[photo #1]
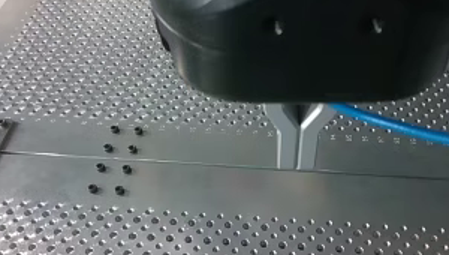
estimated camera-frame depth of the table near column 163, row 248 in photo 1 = 478 millimetres
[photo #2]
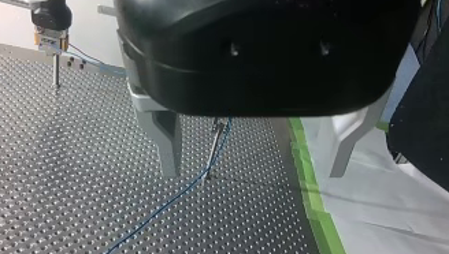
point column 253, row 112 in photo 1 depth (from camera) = 601 millimetres
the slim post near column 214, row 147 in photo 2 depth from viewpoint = 767 millimetres
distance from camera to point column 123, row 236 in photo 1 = 490 millimetres
